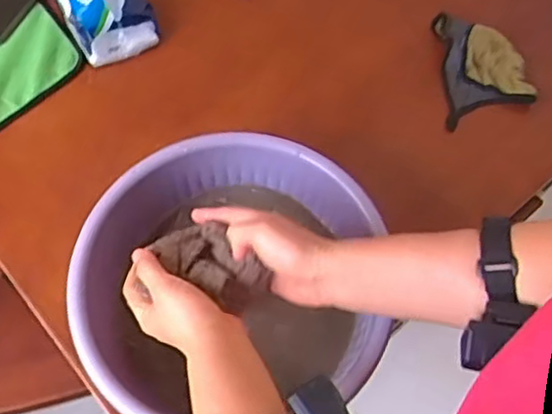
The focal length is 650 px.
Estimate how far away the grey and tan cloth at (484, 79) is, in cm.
84.5
